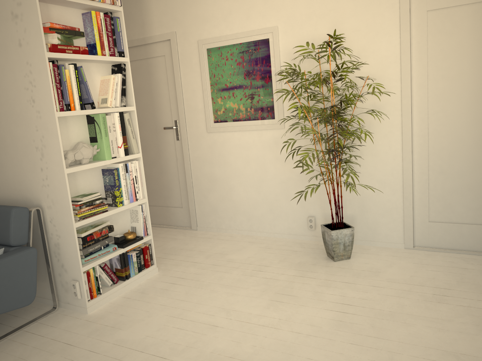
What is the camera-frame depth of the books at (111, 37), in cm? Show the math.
Opposite edges: (107, 12), (114, 55)
Actual size parallel to the image plane ≈ 32.1 cm
Size in the image = sqrt((114 - 107)^2 + (55 - 12)^2) = 44 px
Focal length ≈ 420 px
Distance = focal length * actual size / size in the image = 420 * 32.1 / 44 = 306.4 cm
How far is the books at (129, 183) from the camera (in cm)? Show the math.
Opposite edges: (125, 163), (132, 202)
Actual size parallel to the image plane ≈ 30.3 cm
Size in the image = sqrt((132 - 125)^2 + (202 - 163)^2) = 40 px
Distance = focal length * actual size / size in the image = 420 * 30.3 / 40 = 318.1 cm
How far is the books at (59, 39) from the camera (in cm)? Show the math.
Opposite edges: (44, 38), (73, 40)
Actual size parallel to the image plane ≈ 18.3 cm
Size in the image = sqrt((73 - 44)^2 + (40 - 38)^2) = 29 px
Distance = focal length * actual size / size in the image = 420 * 18.3 / 29 = 265.0 cm
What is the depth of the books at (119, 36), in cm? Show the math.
Opposite edges: (116, 16), (121, 57)
Actual size parallel to the image plane ≈ 30.3 cm
Size in the image = sqrt((121 - 116)^2 + (57 - 16)^2) = 41 px
Distance = focal length * actual size / size in the image = 420 * 30.3 / 41 = 310.4 cm
